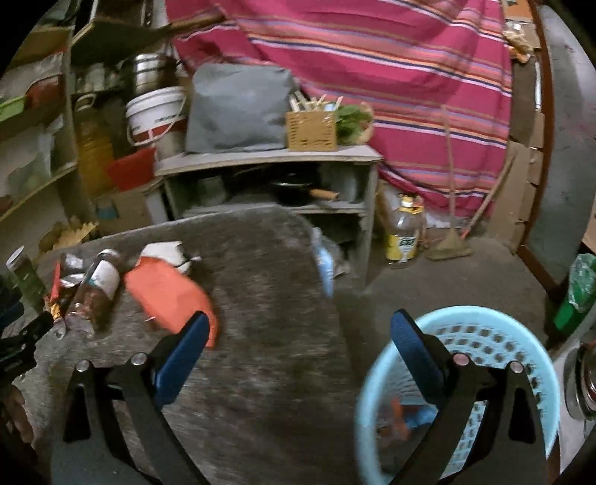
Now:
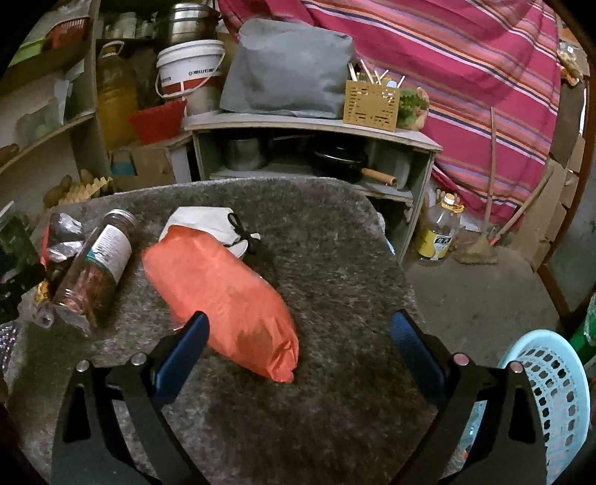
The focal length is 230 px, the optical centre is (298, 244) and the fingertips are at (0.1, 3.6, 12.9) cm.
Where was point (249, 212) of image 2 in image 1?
[199, 242]
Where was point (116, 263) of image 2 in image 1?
[109, 286]
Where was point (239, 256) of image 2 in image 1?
[182, 272]
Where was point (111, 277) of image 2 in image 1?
[106, 295]
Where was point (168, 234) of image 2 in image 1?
[140, 263]
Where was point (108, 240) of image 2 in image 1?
[103, 270]
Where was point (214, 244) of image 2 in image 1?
[168, 266]
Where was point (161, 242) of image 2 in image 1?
[136, 269]
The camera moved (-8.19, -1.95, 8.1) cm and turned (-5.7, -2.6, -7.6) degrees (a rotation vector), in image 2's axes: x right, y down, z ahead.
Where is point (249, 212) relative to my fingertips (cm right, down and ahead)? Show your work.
Match in image 1: (199, 242)
Lens distortion: too large to triangulate
Depth by eye ≈ 28.6 cm
Right of the camera ≈ -6.3 cm
Down from the camera ≈ -4.2 cm
Offset = (right, down, depth) - fingertips = (-6.3, -4.2, 28.6) - (0.1, 3.6, 12.9) = (-6.4, -7.8, 15.7) cm
Between the fingers? no
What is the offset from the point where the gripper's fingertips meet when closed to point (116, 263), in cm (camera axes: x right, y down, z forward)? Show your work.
Match in image 1: (109, 286)
Lens distortion: too large to triangulate
Depth by eye ≈ 17.8 cm
Right of the camera ≈ -18.4 cm
Down from the camera ≈ 1.9 cm
Offset = (right, down, depth) - fingertips = (-18.4, 1.9, 17.8) - (0.1, 3.6, 12.9) = (-18.5, -1.7, 4.9) cm
Between the fingers? no
